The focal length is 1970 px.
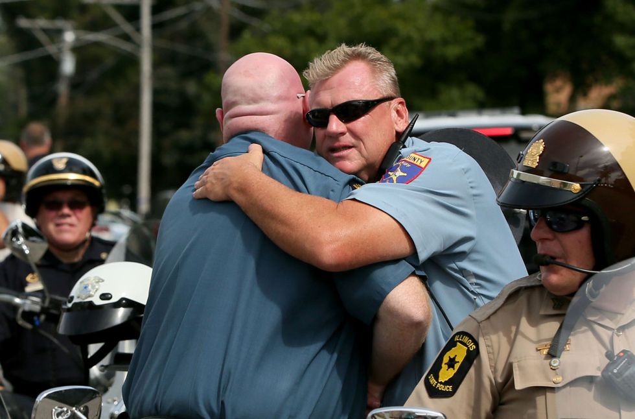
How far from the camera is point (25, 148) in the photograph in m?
22.9

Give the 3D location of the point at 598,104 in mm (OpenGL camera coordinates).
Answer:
(7370, 2746, -51812)

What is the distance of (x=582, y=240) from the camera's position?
5.11 meters

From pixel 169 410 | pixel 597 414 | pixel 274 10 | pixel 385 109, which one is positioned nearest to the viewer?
pixel 597 414

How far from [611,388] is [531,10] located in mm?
51447

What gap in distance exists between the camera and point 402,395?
20.0 ft

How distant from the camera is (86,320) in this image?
7.34 metres

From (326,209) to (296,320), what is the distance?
34 cm

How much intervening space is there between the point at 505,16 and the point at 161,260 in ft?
163

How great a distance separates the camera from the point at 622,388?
178 inches

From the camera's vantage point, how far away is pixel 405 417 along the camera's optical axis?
4.55m

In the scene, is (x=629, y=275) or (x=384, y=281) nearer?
(x=629, y=275)

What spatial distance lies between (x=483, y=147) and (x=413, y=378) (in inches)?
72.7

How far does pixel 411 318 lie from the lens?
569 centimetres

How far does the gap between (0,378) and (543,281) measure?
6151mm

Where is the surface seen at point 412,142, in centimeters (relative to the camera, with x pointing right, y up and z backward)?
(33, 24, -692)

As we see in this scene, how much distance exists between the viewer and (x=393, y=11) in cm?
5584

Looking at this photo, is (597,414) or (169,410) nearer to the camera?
(597,414)

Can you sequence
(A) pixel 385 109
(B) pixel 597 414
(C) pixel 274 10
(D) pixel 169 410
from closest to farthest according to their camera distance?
(B) pixel 597 414, (D) pixel 169 410, (A) pixel 385 109, (C) pixel 274 10

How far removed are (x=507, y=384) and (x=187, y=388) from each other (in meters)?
0.98

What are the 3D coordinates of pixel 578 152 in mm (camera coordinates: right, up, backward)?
(673, 148, -5086)

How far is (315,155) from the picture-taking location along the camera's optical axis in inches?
249
